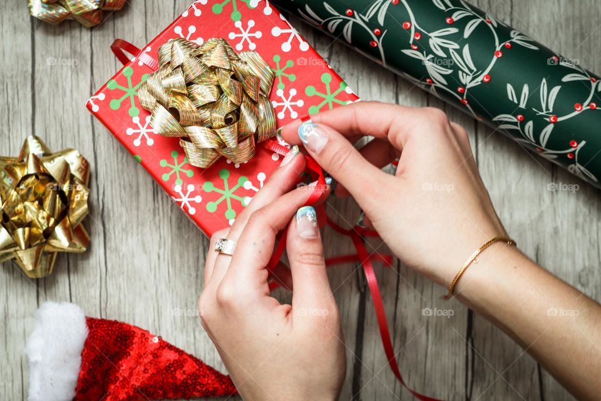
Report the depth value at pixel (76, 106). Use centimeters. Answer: 59 centimeters
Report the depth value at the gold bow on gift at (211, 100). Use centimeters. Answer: 48 centimeters
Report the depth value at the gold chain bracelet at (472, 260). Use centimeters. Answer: 45 centimeters
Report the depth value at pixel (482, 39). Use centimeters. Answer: 52 centimeters
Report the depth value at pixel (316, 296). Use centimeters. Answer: 45 centimeters
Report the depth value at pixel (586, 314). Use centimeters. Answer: 45 centimeters
